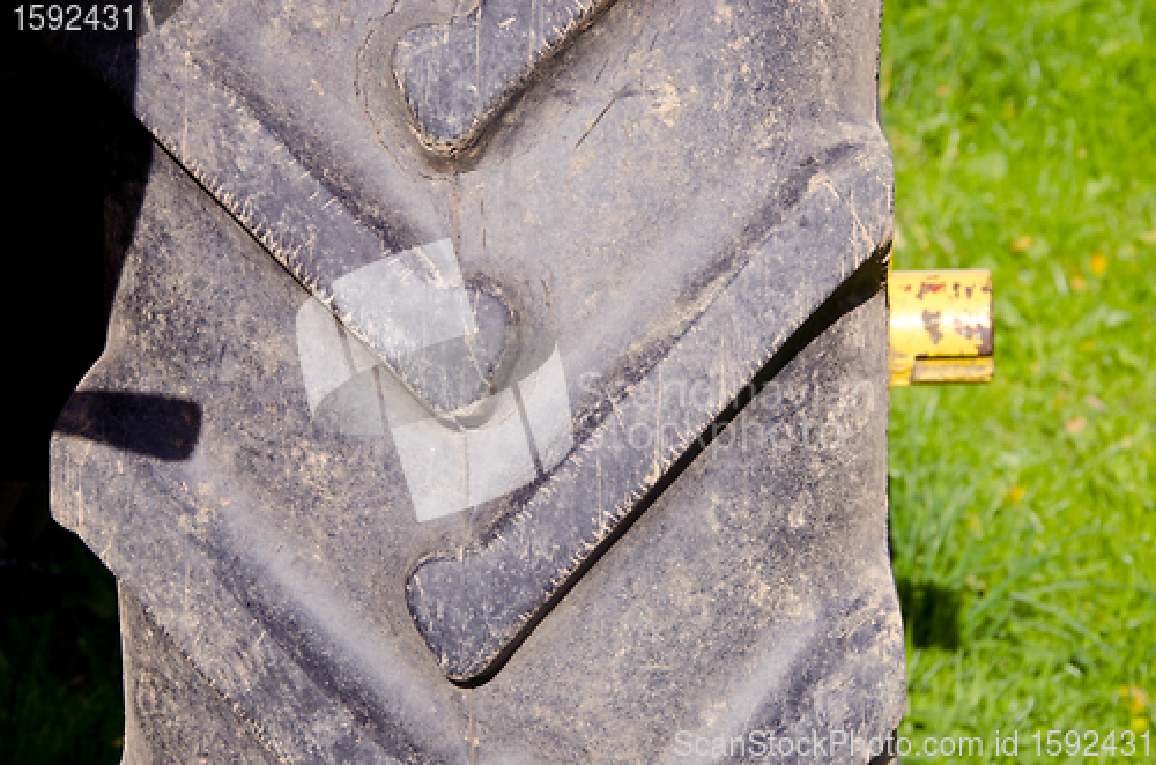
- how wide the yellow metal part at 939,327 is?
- 7.0 cm
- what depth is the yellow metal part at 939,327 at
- 98.2 cm
